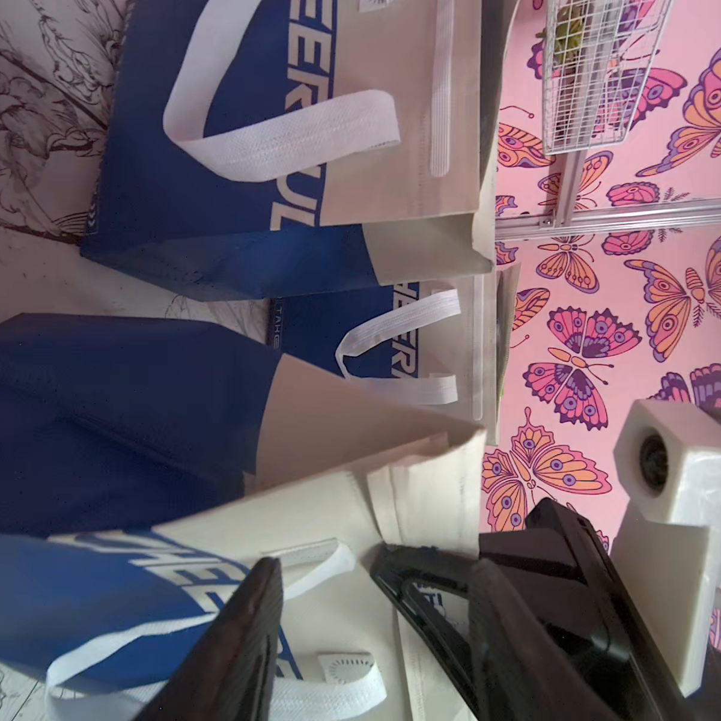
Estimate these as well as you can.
| the bag at [340, 193] left/right from fingers | Left 2.1 centimeters. |
